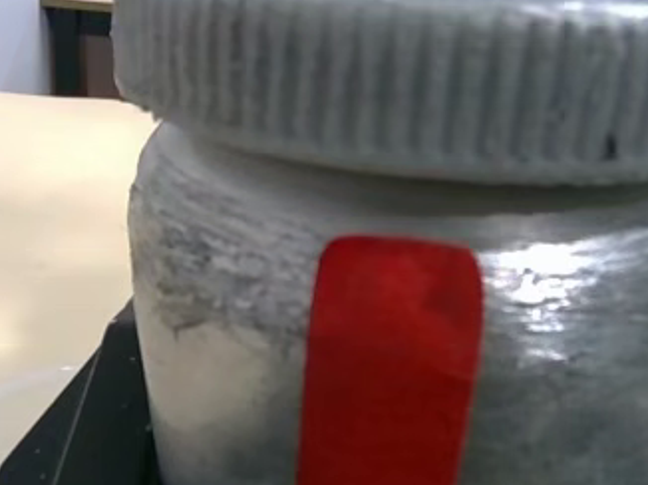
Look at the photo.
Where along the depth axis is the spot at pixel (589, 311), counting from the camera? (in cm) 6 cm.
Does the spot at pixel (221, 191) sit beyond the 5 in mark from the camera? No.
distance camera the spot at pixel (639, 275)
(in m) 0.06 m.
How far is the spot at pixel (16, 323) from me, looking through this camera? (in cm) 38 cm.
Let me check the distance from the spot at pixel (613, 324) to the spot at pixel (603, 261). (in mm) 5 mm.
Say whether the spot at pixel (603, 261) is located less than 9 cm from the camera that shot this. Yes.
